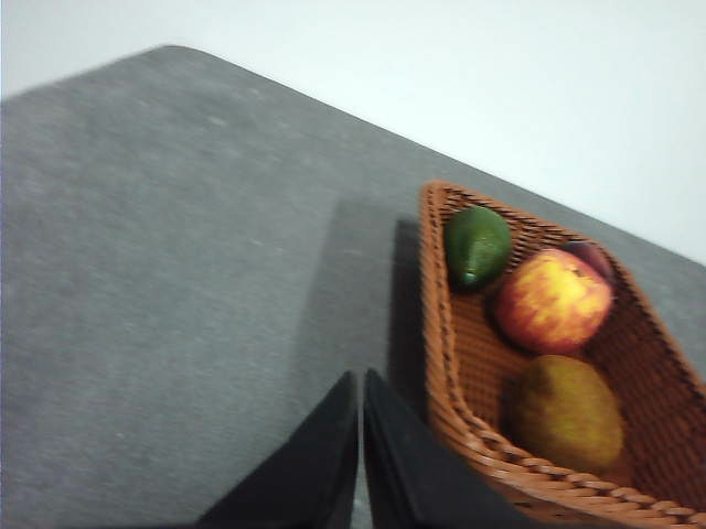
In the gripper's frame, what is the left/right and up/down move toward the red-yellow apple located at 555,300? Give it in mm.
126 millimetres to the right and 66 millimetres down

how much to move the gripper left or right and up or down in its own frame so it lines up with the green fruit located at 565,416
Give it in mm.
102 millimetres to the right and 90 millimetres down

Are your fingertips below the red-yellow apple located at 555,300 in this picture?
yes

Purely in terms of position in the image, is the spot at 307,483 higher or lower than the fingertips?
lower

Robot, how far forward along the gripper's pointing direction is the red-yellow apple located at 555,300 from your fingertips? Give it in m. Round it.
0.19 metres

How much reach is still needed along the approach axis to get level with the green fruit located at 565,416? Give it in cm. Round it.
11 centimetres

